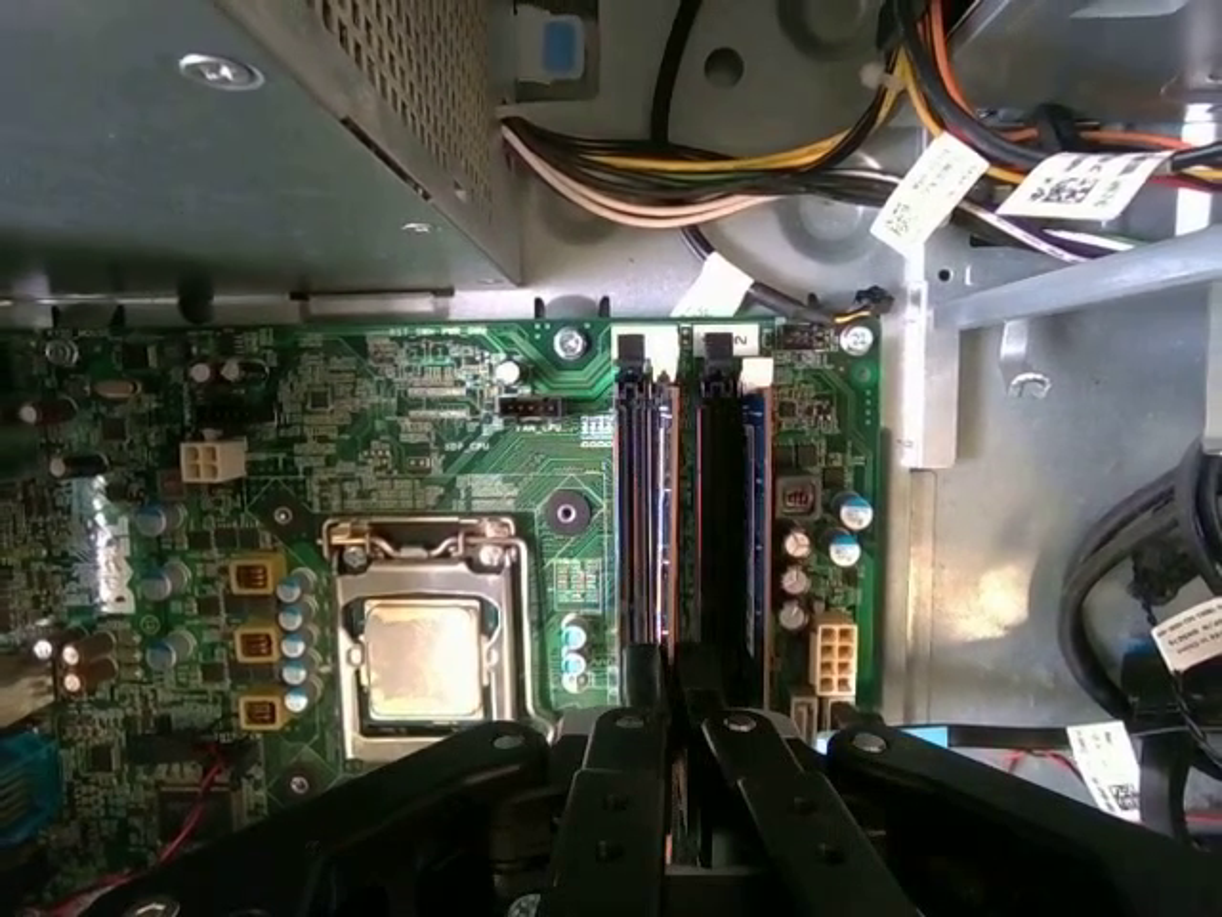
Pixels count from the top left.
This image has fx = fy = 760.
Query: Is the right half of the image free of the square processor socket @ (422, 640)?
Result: Yes.
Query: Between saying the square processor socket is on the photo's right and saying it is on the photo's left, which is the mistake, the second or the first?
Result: The first.
